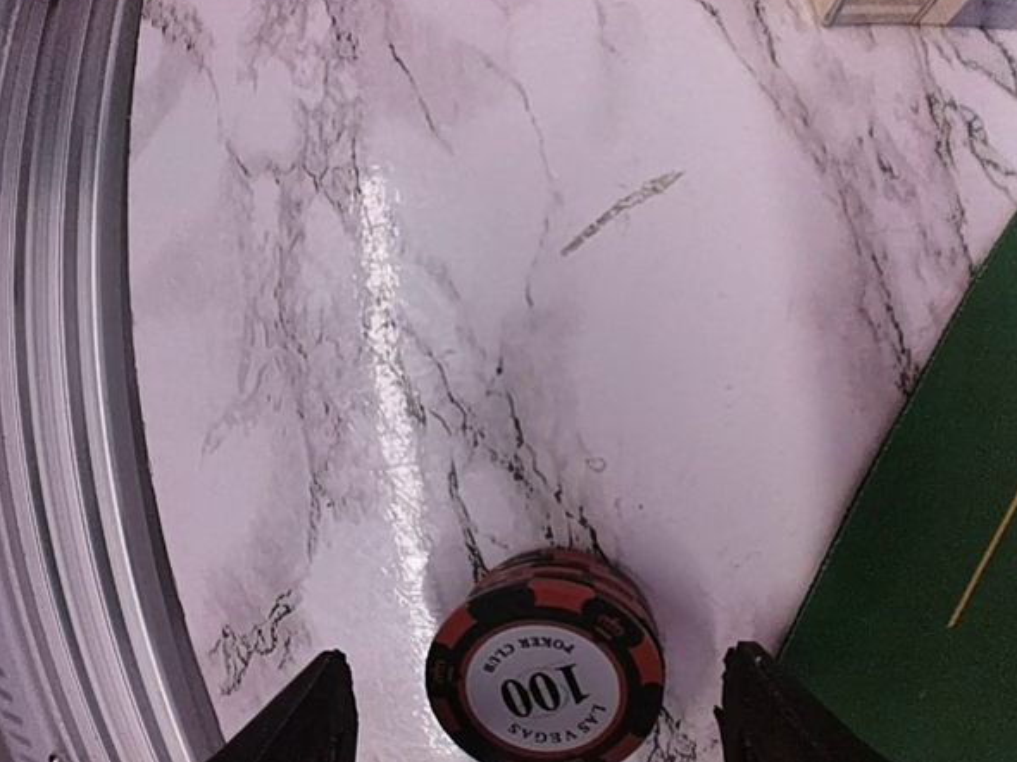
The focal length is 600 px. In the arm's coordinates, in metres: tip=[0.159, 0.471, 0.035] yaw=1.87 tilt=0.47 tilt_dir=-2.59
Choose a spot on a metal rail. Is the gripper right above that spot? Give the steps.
Metal rail: pixel (66, 405)
Going straight down, the gripper lands at: (540, 684)
Offset right in the image ≈ -0.137 m
Offset up in the image ≈ 0.048 m
Image right, in the arm's axes = (cos(yaw), sin(yaw)) = (cos(1.87), sin(1.87)) = (-0.295, 0.956)
Image up, in the arm's axes = (-sin(yaw), cos(yaw)) = (-0.956, -0.295)
Move = offset right · image right + offset up · image up = -0.137 · (-0.295, 0.956) + 0.048 · (-0.956, -0.295) = (-0.005, -0.145) m
New position = tip + move = (0.159, 0.471) + (-0.005, -0.145) = (0.154, 0.326) m
Distance to move = √((-0.005)² + (-0.145)²) = 0.145 m
Lined up (within 0.02 m)? 0.145 ≥ 0.02, so no
